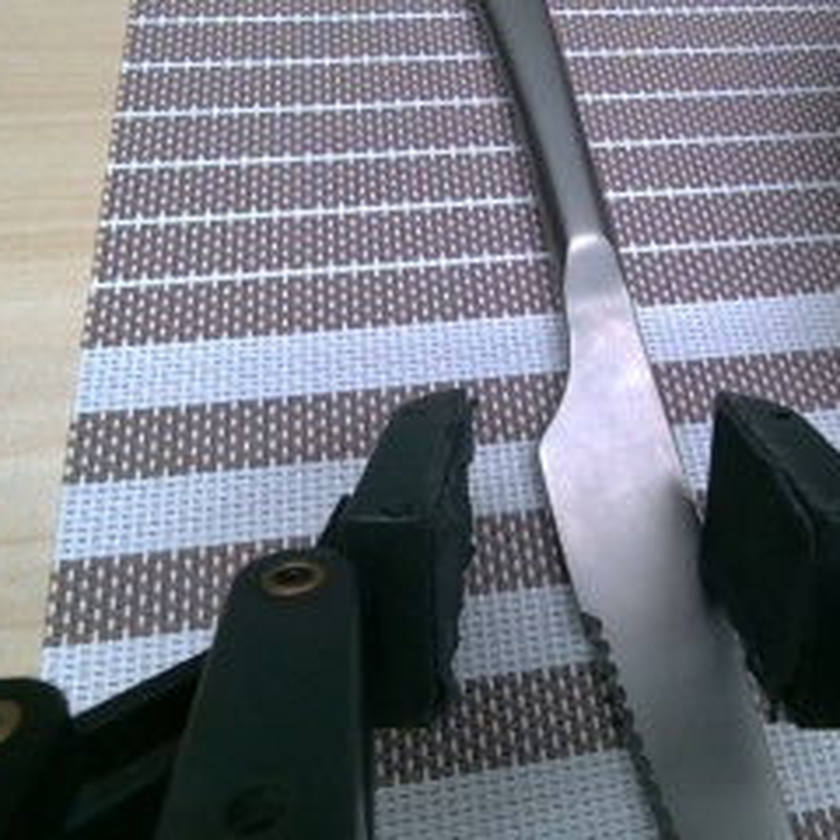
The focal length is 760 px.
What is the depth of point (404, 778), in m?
0.097
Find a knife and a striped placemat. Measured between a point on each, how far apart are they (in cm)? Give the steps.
Knife: at (610, 435), depth ≈ 11.6 cm
Striped placemat: at (274, 264), depth ≈ 12.8 cm
Gap in the image plane ≈ 6.2 cm
Depth gap = 12.8 − 11.6 = 1.2 cm
Straight-line distance = √(gap in the image plane² + depth gap²) = √(6.2² + 1.2²) = 6.3 cm
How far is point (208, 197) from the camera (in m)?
0.133
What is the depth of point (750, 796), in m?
0.098
